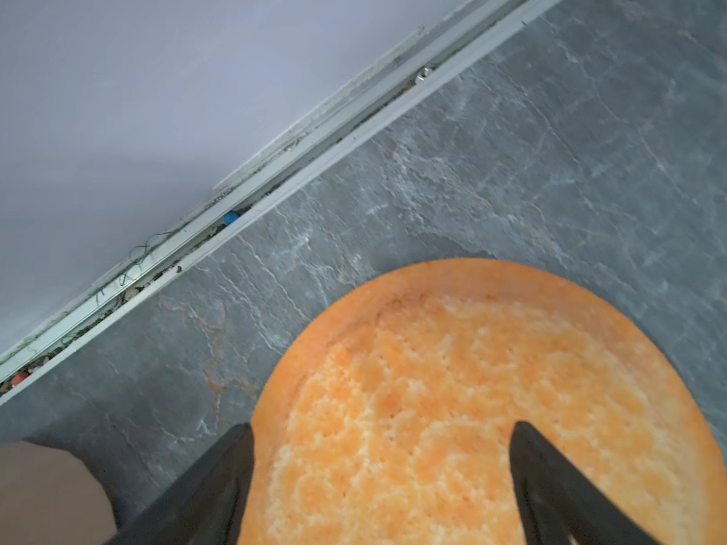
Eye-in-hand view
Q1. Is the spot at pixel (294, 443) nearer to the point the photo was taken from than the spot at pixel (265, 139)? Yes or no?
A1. Yes

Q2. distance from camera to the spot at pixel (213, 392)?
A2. Approx. 159 mm

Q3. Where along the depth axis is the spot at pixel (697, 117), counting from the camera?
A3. Approx. 147 mm

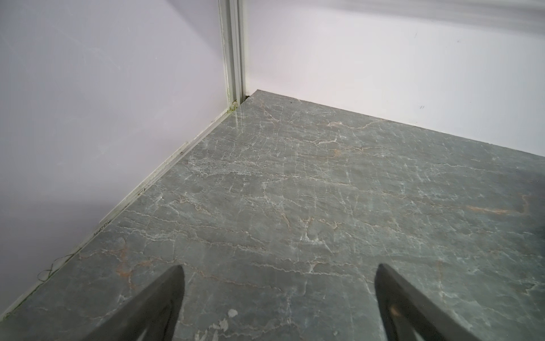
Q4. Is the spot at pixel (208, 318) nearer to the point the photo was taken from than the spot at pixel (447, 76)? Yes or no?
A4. Yes

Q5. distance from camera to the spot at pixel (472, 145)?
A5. Approx. 356 mm

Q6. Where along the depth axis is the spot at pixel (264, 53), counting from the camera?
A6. Approx. 423 mm

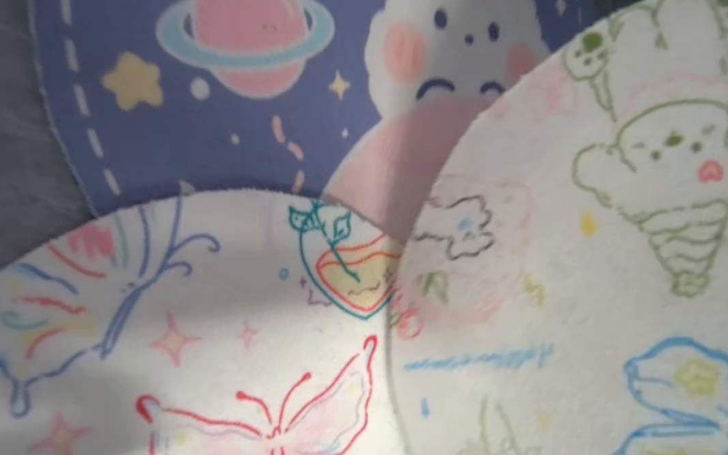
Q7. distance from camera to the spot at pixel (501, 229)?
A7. Approx. 121 mm

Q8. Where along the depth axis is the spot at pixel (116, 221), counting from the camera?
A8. Approx. 95 mm

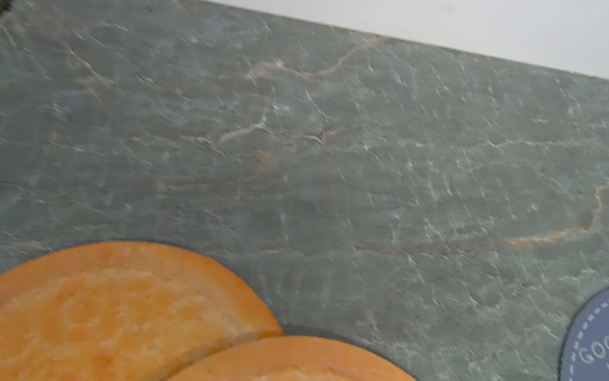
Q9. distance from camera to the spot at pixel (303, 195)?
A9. Approx. 321 mm

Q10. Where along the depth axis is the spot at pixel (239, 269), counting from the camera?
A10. Approx. 293 mm

